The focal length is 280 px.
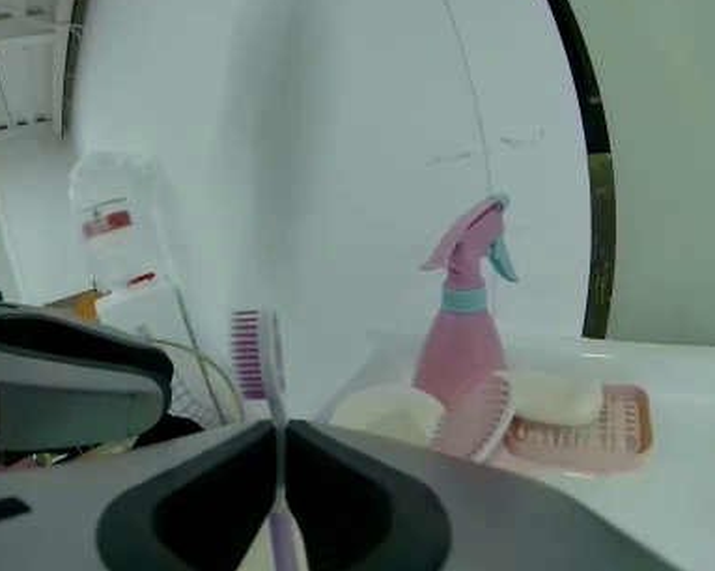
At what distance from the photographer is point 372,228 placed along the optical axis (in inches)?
14.61

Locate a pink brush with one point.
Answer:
(480, 415)

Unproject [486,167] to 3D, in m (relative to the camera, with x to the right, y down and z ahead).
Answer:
(0.132, -0.115, 0.271)

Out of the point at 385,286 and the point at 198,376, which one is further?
the point at 198,376

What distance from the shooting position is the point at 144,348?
0.370ft

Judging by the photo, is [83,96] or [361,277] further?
[83,96]

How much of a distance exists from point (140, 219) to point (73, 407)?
1035 millimetres

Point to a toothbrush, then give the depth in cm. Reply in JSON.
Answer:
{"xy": [256, 359], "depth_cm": 10.4}

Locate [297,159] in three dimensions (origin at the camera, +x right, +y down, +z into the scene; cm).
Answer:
(-8.4, -19.3, 39.9)

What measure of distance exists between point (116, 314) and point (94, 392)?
0.976 meters

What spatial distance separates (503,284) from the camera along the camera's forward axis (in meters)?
0.301

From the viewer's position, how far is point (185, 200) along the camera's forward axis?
65.6 centimetres

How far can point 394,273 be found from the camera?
37.4 centimetres

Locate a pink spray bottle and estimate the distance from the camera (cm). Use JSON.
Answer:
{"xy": [460, 329], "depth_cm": 19.5}

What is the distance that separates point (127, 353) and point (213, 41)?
62.3 cm

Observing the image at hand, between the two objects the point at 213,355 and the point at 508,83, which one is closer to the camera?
the point at 508,83

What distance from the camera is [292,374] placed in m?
0.591

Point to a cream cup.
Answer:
[389,415]

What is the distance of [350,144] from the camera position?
1.134 feet

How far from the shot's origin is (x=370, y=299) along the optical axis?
0.411 metres

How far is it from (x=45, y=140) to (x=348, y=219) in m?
4.438
